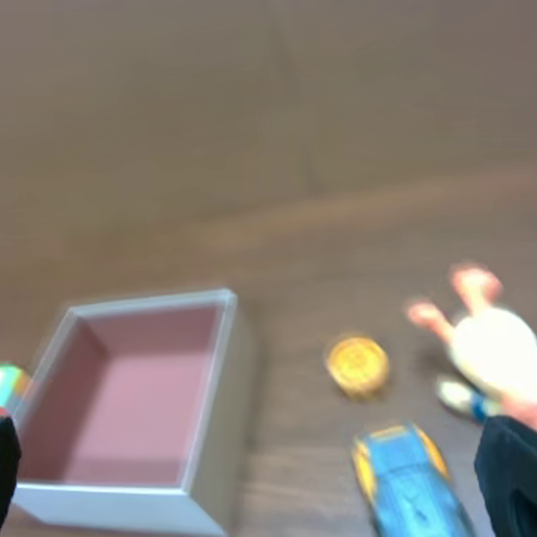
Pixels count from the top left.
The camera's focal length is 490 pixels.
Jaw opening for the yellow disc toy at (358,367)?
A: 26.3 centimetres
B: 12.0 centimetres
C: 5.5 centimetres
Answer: C
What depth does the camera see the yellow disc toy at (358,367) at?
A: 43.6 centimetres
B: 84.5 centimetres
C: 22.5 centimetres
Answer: A
